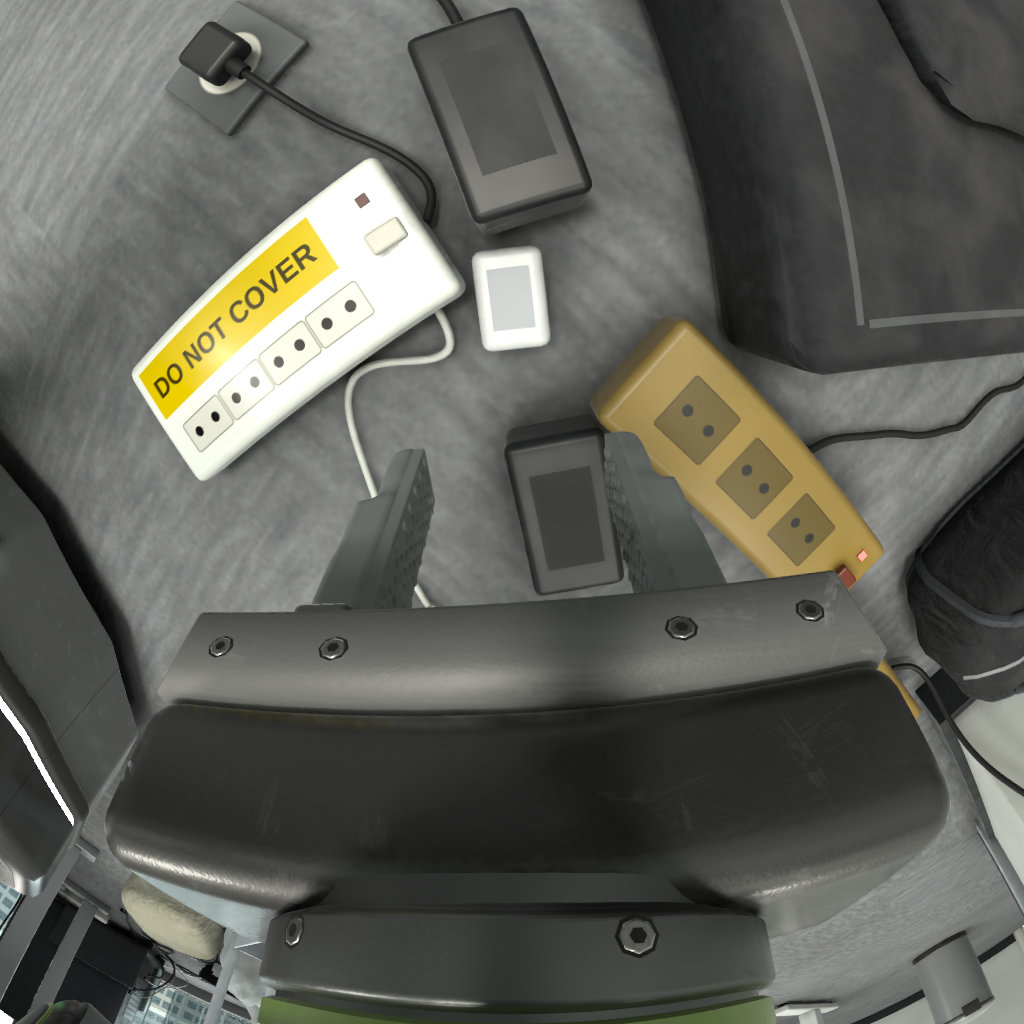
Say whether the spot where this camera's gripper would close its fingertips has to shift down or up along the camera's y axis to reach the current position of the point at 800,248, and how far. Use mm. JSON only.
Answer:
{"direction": "up", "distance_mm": 98}

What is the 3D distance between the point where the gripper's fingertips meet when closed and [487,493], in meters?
0.194

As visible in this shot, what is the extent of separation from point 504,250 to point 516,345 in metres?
0.056

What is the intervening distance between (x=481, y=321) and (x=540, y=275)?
43 mm

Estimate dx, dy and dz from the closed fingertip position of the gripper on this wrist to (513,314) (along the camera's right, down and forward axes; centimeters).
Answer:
(-0.1, -9.8, 11.9)

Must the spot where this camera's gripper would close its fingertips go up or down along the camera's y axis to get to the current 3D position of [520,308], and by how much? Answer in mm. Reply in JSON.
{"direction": "up", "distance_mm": 101}

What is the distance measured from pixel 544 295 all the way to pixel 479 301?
0.122ft

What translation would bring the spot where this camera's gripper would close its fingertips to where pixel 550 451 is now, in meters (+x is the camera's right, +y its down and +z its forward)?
(0.020, -0.021, 0.133)

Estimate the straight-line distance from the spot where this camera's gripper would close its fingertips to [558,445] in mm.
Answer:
136

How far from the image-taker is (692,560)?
10.1 cm

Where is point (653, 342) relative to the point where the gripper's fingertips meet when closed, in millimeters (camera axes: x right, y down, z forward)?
(78, -82, 116)

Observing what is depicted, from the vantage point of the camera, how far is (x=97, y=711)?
0.366 meters

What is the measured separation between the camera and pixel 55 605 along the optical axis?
33.3 centimetres

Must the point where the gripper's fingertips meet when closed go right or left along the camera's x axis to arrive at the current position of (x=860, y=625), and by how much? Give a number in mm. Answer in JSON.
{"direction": "right", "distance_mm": 50}

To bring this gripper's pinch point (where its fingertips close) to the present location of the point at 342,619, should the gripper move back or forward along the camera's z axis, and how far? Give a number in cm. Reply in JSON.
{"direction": "back", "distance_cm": 8.5}

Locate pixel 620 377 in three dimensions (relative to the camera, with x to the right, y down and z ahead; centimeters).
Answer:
(6.2, -7.7, 29.1)

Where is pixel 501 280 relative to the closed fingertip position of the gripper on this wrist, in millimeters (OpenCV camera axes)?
(-7, -116, 111)

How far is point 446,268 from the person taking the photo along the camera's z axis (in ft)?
0.878

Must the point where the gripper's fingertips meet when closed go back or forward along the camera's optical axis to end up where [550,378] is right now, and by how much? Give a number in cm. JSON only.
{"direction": "forward", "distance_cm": 16.1}

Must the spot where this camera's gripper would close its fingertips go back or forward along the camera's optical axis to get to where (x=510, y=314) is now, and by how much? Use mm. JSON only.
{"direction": "forward", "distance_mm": 119}
